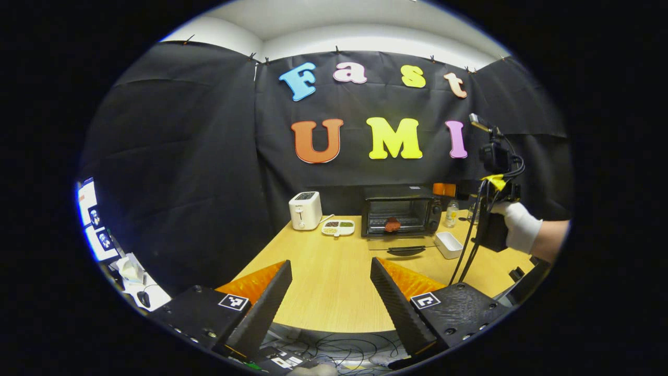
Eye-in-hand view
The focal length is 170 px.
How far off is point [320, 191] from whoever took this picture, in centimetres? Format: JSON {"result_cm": 97.3}
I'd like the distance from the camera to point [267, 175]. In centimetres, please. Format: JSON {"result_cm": 97.4}
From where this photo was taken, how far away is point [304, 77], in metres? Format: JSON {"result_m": 0.841}
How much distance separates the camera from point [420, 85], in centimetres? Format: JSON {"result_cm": 78.2}
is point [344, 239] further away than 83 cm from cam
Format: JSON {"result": false}
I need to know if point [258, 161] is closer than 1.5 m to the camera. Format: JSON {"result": true}
